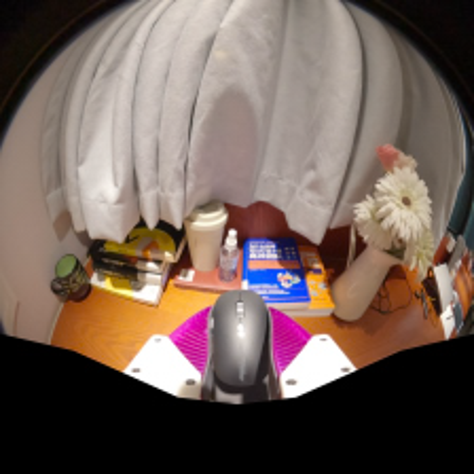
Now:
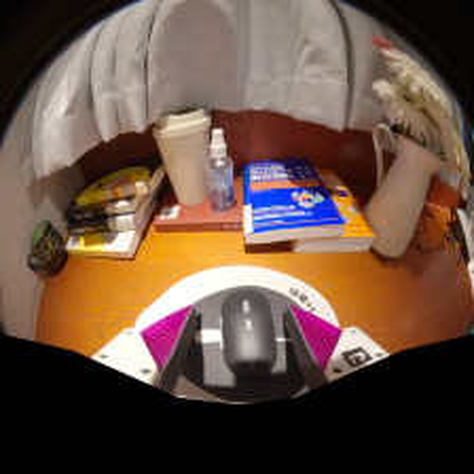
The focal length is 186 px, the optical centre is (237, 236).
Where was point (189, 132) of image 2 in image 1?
[212, 228]
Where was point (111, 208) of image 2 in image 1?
[141, 265]
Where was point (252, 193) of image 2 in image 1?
[250, 271]
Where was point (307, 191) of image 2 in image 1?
[289, 273]
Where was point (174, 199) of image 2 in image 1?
[190, 264]
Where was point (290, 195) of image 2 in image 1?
[276, 276]
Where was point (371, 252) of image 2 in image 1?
[331, 317]
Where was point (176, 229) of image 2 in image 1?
[191, 289]
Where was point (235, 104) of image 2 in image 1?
[247, 201]
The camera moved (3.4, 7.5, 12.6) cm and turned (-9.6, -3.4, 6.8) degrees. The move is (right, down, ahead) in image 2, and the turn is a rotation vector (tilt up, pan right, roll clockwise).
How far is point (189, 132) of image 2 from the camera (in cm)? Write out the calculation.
Match in image 1: (212, 228)
Lens distortion: too large to triangulate
Depth ≈ 22.1 cm
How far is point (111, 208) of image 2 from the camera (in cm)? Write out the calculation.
Match in image 1: (141, 265)
Lens distortion: too large to triangulate
Depth ≈ 26.6 cm
